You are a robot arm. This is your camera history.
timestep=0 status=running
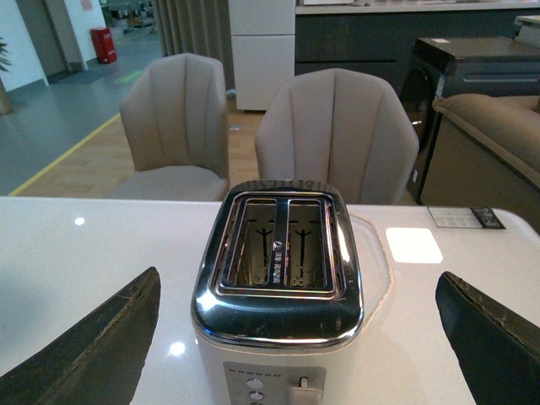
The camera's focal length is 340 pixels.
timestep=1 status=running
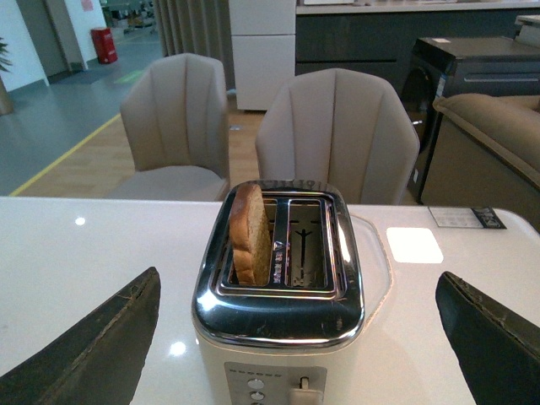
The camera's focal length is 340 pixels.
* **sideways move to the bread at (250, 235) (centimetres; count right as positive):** -3
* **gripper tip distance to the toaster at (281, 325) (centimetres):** 18
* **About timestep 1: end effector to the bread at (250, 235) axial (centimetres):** 20
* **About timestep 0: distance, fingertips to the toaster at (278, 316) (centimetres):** 18
